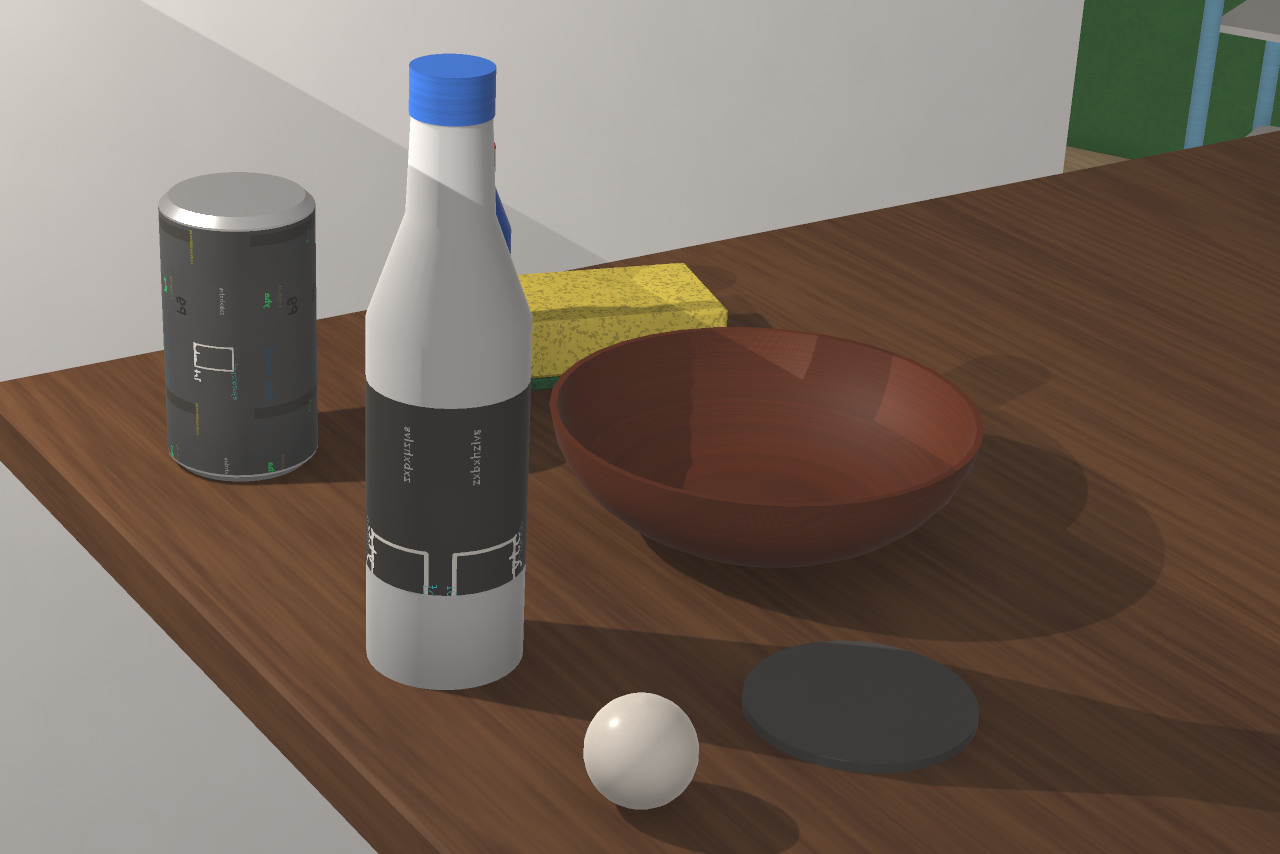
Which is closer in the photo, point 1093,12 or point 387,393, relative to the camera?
point 387,393

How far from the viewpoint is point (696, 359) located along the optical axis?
1.089m

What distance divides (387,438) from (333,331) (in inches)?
13.95

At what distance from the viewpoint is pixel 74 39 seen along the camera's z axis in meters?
1.395

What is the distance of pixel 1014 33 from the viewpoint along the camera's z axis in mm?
1823

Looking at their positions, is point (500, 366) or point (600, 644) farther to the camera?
point (600, 644)

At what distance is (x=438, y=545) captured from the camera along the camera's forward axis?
86.8 cm

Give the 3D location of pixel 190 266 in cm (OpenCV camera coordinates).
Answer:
(-18.8, -6.7, 100.3)

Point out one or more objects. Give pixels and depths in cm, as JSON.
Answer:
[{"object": "bottle", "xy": [447, 404], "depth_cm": 84.5}, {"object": "can", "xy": [239, 324], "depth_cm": 101.0}]

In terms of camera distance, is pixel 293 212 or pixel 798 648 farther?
pixel 293 212

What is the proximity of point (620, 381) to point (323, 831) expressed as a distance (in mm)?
762

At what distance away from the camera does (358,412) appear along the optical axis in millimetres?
1116

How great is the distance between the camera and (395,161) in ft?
5.088

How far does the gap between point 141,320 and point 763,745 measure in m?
0.737

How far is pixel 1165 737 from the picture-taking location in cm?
88.6

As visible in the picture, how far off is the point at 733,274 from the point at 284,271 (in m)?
0.355

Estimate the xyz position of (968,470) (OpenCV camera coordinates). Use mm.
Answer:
(135, 18, 982)

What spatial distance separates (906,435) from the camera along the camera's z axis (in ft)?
3.473
